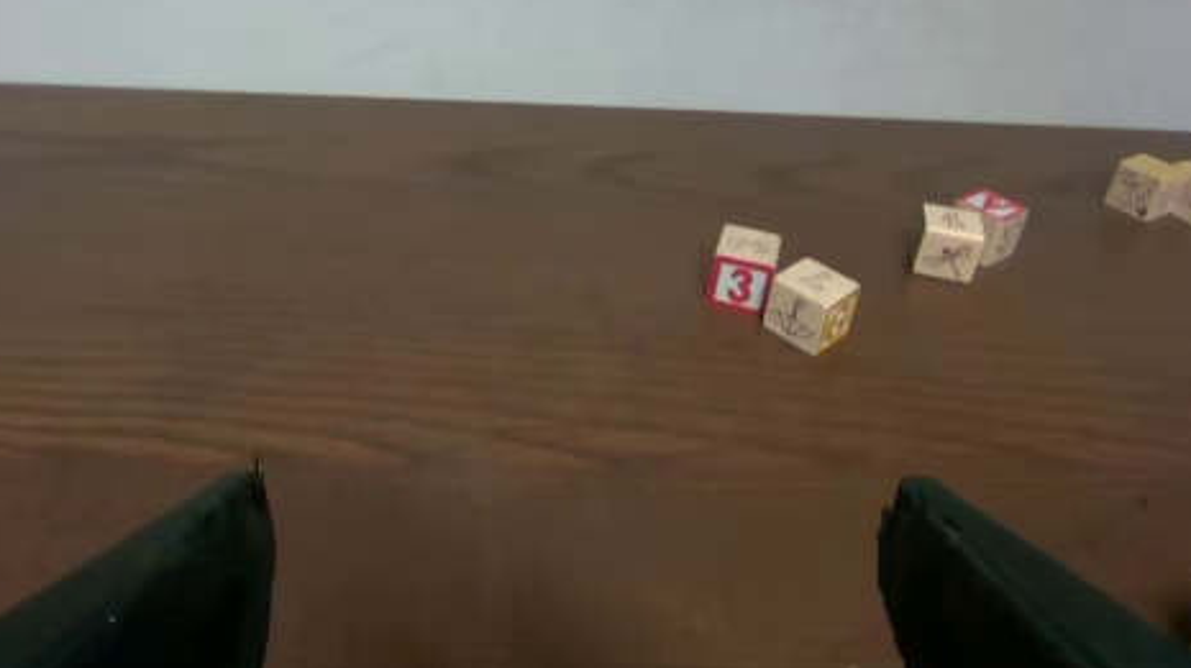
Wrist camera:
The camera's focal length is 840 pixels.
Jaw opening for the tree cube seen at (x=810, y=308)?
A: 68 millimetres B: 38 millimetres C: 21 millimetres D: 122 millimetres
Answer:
B
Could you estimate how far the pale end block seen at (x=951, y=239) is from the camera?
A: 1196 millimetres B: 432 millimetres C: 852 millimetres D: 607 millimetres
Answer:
B
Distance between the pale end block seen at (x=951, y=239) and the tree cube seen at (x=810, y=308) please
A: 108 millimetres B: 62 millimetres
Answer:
A
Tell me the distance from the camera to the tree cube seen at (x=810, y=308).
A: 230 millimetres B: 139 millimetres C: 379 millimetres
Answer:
C
